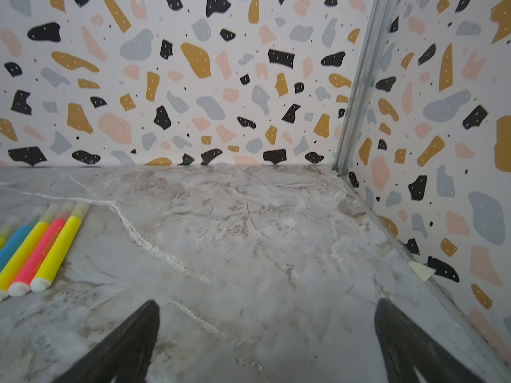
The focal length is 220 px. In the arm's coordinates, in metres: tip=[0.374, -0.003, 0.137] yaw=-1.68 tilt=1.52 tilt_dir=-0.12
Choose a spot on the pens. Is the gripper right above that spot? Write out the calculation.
Pens: pixel (23, 252)
Going straight down, the gripper lands: below the picture
Error right in the picture ≈ -0.258 m
Error up in the picture ≈ 0.123 m
Picture right, in the arm's axes = (cos(yaw), sin(yaw)) = (cos(-1.68), sin(-1.68)) = (-0.109, -0.994)
Picture up, in the arm's axes = (-sin(yaw), cos(yaw)) = (0.994, -0.109)
Move = error right · picture right + error up · picture up = -0.258 · (-0.109, -0.994) + 0.123 · (0.994, -0.109) = (0.150, 0.243) m
Target = tip + move = (0.374, -0.003) + (0.150, 0.243) = (0.524, 0.240) m
Length of the move = √(0.150² + 0.243²) = 0.286 m
Lined up (within 0.02 m)? 0.286 ≥ 0.02, so no
